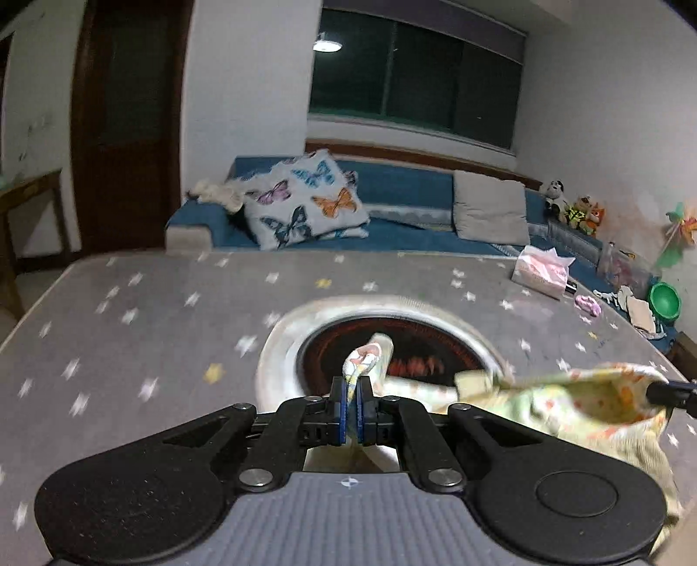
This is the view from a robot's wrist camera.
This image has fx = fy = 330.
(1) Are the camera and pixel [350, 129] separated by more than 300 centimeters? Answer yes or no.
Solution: no
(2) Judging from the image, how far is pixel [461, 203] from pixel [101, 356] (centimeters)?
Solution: 208.3 centimeters
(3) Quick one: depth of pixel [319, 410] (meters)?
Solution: 0.111 meters
